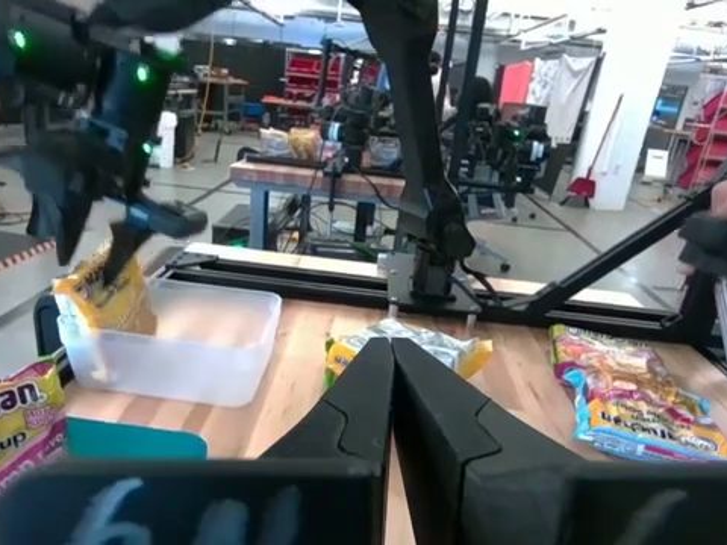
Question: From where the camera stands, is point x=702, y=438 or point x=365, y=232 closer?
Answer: point x=702, y=438

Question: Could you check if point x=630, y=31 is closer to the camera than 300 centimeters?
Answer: No

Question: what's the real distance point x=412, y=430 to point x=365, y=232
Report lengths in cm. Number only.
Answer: 298.0

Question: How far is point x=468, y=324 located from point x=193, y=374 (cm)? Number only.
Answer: 37.5

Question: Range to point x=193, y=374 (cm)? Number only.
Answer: 43.3

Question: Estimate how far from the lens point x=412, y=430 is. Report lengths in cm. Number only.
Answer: 8.3

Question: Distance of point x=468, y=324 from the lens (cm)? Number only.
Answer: 66.4

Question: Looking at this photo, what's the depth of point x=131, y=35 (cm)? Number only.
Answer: 39.1

